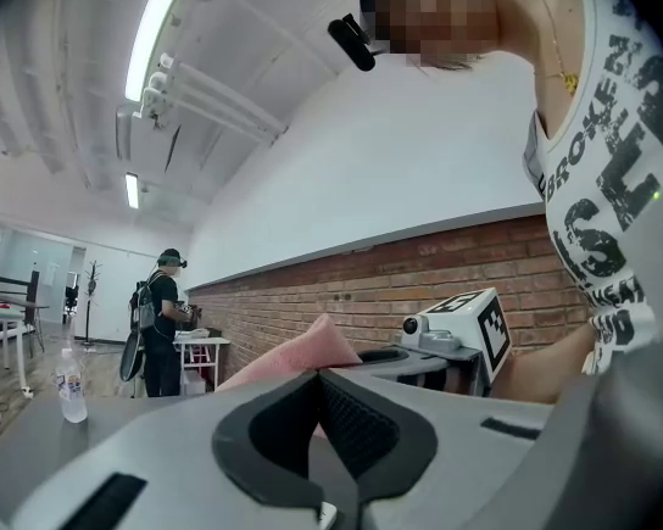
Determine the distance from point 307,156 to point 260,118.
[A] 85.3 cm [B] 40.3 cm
[A] 85.3 cm
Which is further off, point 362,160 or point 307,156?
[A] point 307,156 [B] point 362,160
[A] point 307,156
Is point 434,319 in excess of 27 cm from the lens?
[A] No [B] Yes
[A] No
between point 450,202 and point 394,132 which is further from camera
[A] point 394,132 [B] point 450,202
[A] point 394,132
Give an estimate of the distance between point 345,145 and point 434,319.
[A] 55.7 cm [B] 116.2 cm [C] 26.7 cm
[B] 116.2 cm
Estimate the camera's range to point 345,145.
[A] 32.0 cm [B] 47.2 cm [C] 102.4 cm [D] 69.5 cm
[C] 102.4 cm
